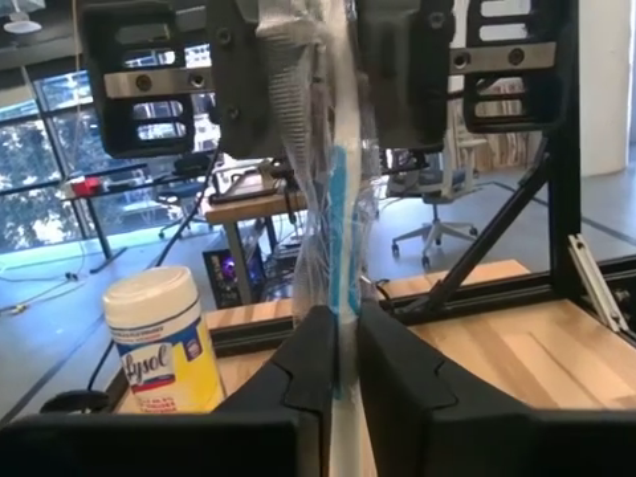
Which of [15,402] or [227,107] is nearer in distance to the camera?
[227,107]

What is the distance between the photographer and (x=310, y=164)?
0.109 meters

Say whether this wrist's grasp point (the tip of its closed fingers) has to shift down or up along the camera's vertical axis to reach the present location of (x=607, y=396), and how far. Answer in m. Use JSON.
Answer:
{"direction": "down", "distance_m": 0.158}

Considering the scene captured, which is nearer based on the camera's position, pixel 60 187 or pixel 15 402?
pixel 15 402

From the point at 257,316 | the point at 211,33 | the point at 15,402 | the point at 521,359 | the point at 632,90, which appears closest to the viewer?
the point at 211,33

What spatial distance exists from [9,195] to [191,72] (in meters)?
5.672

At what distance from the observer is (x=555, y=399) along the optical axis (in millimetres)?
496

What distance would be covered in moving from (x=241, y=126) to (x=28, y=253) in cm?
566.5

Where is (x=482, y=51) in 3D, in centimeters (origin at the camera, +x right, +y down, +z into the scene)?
(6.2, -7.0, 16.1)

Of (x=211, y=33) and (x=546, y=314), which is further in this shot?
(x=546, y=314)

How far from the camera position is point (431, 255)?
3.042m

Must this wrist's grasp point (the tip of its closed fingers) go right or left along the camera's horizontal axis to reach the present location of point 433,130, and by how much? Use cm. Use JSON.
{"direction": "right", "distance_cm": 3.3}

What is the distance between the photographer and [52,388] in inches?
94.34

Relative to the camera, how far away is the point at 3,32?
13.910 feet

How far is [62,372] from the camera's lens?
254.4 cm

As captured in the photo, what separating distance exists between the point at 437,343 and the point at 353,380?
1.920 ft

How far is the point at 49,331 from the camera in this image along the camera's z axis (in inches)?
124.14

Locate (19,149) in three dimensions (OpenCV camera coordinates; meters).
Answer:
(-3.284, -0.984, 4.592)

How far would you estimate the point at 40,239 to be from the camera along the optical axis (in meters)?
4.833

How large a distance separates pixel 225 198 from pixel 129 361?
5.685 ft

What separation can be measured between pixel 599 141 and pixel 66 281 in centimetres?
530.0

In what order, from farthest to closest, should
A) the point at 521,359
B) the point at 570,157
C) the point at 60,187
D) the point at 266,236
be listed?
the point at 60,187, the point at 266,236, the point at 570,157, the point at 521,359

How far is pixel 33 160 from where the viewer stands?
4.633 metres

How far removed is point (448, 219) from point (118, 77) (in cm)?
370.4

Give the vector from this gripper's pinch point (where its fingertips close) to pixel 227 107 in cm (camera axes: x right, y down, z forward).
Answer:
(-3.9, -6.6, 4.1)

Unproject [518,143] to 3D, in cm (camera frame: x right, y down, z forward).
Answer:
(226.4, -107.1, 488.6)

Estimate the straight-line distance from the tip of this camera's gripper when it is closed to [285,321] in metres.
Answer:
0.673
